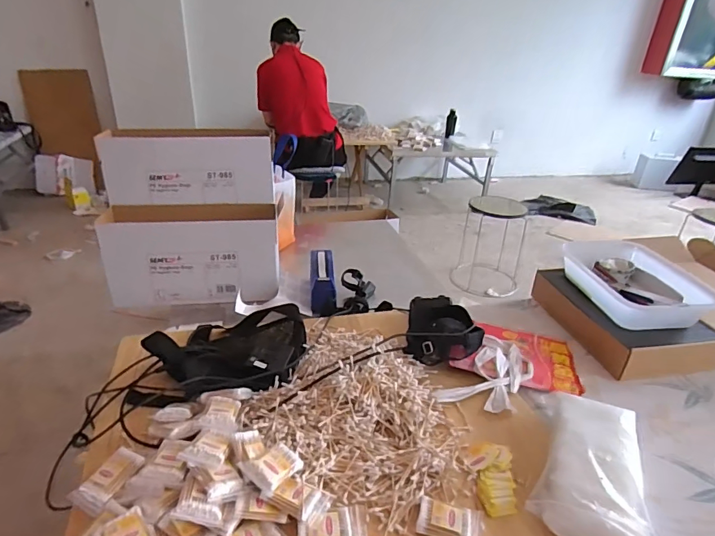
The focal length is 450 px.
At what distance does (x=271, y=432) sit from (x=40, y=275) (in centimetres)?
218.4

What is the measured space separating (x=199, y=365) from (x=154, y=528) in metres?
0.322

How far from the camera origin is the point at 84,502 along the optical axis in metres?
0.620

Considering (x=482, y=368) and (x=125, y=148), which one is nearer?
(x=482, y=368)

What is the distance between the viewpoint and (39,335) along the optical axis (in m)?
1.765

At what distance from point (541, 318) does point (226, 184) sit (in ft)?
2.929

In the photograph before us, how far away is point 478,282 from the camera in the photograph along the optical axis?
2176 mm

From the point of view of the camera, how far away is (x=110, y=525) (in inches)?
22.52

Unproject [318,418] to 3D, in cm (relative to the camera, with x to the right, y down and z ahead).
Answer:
(-6.6, 25.6, 76.6)

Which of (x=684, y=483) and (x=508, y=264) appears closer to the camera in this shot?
(x=684, y=483)

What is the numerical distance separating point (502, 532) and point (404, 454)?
0.579ft

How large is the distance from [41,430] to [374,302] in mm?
1097

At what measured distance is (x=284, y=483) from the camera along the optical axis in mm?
661

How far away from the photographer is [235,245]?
117.2cm

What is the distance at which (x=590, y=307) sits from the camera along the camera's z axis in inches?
41.70

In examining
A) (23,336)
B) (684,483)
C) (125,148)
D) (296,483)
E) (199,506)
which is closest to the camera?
(199,506)

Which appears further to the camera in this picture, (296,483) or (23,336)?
(23,336)

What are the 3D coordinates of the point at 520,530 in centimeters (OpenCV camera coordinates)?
(23.6, 38.1, 65.5)

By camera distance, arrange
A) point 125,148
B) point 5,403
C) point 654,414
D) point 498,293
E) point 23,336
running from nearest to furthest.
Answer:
point 654,414 → point 125,148 → point 5,403 → point 23,336 → point 498,293

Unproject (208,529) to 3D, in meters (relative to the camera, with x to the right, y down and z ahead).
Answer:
(-0.200, 0.351, 0.607)

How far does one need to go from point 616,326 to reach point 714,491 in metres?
0.359

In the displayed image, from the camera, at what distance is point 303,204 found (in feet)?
9.562

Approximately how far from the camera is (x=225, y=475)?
0.636 m
